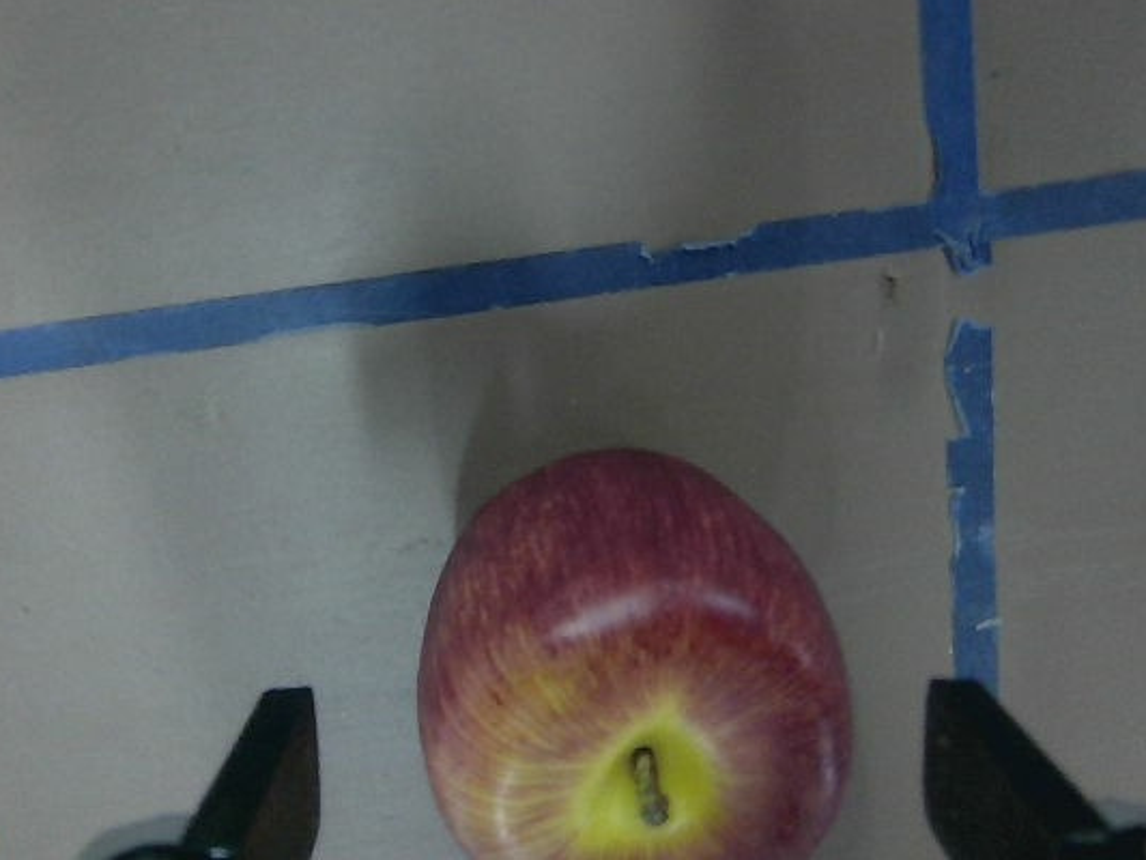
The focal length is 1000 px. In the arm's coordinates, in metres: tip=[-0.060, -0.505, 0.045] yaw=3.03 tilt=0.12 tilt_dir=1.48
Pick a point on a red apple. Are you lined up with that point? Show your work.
Red apple: pixel (633, 678)
Where the gripper would land: (614, 705)
Gap right in the image ≈ 0.002 m
Gap up in the image ≈ 0.009 m
Image right, in the arm's axes = (cos(yaw), sin(yaw)) = (cos(3.03), sin(3.03)) = (-0.994, 0.111)
Image up, in the arm's axes = (-sin(yaw), cos(yaw)) = (-0.111, -0.994)
Move = gap right * image right + gap up * image up = 0.002 * (-0.994, 0.111) + 0.009 * (-0.111, -0.994) = (-0.003, -0.009) m
Goal = tip + move = (-0.060, -0.505) + (-0.003, -0.009) = (-0.063, -0.514) m
Distance to move = sqrt((-0.003)^2 + (-0.009)^2) = 0.009 m
Lined up (within 0.02 m)? 0.009 < 0.02, so yes
